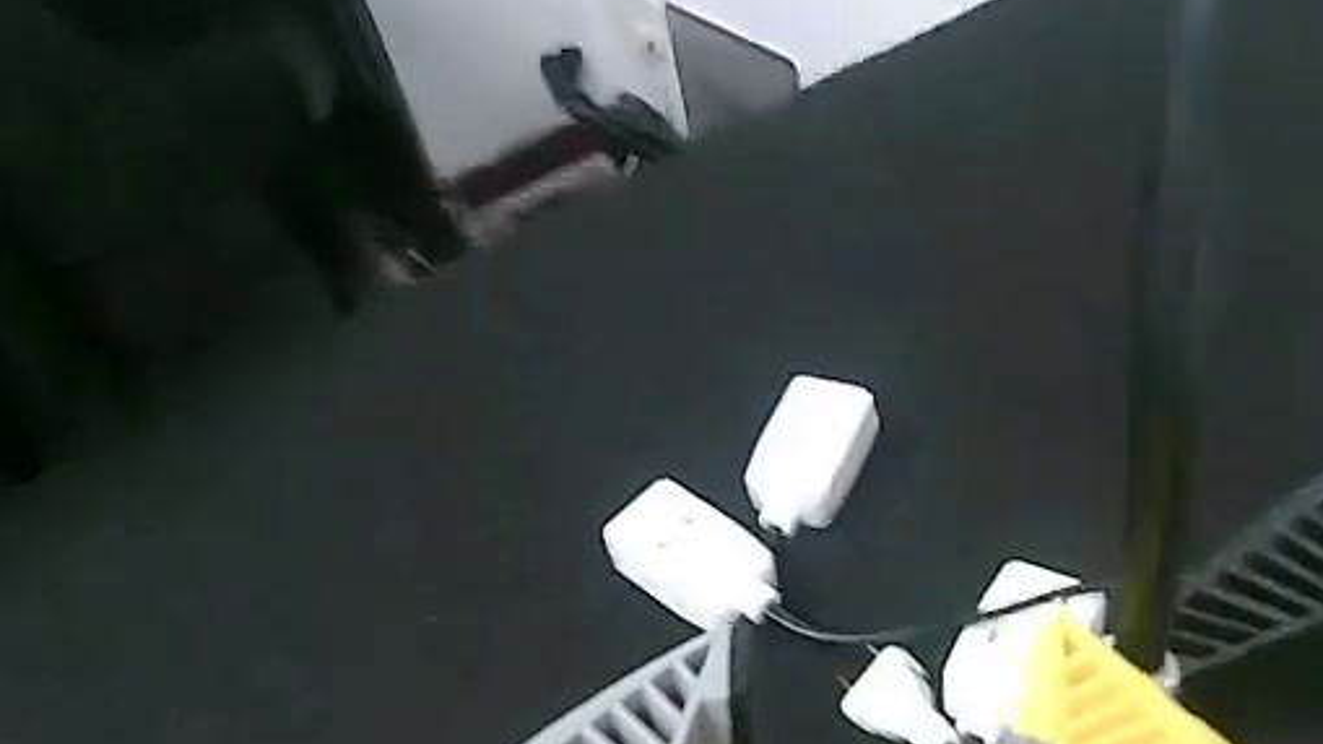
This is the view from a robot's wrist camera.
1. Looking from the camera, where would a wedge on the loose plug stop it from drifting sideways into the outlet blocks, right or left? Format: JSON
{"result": "left"}
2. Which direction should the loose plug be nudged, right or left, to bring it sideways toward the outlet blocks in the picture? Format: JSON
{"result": "left"}
